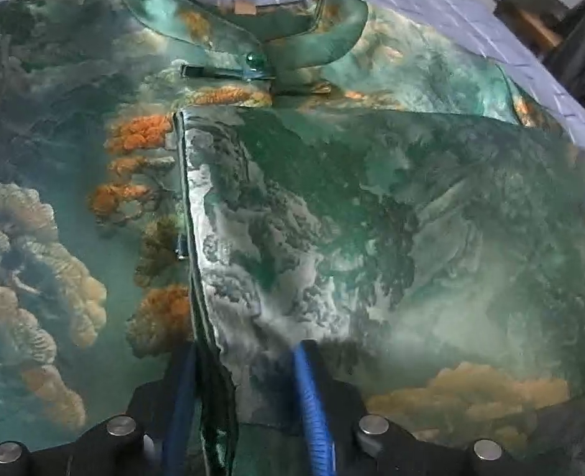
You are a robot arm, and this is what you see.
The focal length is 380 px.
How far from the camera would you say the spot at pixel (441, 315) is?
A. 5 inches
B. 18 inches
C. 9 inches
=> A.
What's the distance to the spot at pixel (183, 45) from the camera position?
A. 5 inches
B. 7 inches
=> B.
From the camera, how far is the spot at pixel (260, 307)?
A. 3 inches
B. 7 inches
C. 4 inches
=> C.
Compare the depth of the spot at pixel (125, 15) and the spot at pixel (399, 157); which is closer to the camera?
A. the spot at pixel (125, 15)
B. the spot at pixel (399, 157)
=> B.
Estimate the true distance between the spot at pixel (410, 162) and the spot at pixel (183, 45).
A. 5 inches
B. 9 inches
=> A.
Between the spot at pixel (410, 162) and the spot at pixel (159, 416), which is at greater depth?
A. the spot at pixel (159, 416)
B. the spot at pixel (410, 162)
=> B.
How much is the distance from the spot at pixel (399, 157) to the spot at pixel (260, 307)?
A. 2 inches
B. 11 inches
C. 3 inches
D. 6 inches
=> C.
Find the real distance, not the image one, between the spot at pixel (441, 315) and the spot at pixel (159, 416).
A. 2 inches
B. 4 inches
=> B.
